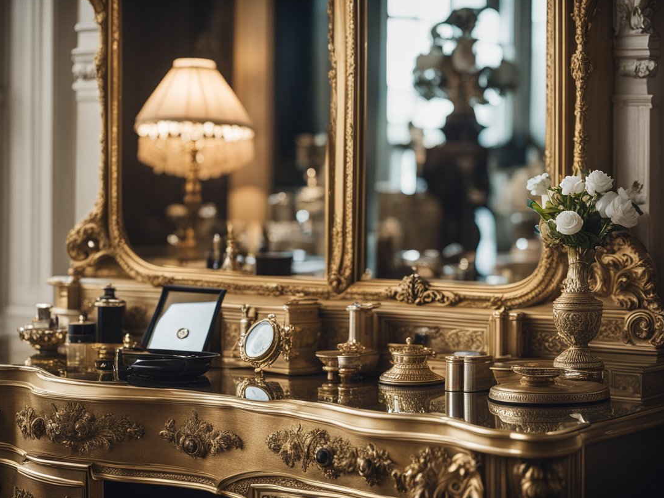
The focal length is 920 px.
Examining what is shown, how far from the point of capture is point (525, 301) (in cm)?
279

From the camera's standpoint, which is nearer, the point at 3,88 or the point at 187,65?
the point at 187,65

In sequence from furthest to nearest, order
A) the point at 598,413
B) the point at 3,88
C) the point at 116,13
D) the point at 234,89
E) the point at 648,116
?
1. the point at 234,89
2. the point at 3,88
3. the point at 116,13
4. the point at 648,116
5. the point at 598,413

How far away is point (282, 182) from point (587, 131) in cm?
383

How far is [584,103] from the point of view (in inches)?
106

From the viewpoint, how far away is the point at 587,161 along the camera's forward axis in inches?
106

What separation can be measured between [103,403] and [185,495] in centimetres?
86

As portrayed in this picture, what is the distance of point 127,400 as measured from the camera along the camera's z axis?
2650 mm

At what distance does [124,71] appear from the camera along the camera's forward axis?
3618mm

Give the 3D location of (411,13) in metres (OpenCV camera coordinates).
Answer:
(0.32, -0.96, 3.78)

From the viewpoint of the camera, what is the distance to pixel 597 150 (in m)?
2.74

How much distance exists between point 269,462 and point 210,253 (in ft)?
4.45

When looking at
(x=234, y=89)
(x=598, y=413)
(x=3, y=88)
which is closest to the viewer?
(x=598, y=413)

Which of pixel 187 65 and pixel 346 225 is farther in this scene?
pixel 187 65

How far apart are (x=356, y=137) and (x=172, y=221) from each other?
1252 millimetres

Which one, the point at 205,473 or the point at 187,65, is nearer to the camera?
the point at 205,473

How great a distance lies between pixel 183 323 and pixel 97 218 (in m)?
0.71

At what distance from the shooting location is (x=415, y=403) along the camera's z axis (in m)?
2.38

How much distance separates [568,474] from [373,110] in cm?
165

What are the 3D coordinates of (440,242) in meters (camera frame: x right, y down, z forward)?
(0.64, -0.04, 5.43)

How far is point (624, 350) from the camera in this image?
2.63 m

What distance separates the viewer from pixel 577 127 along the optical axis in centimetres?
270

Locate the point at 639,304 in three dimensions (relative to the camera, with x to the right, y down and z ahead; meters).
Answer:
(0.88, 0.16, 2.64)
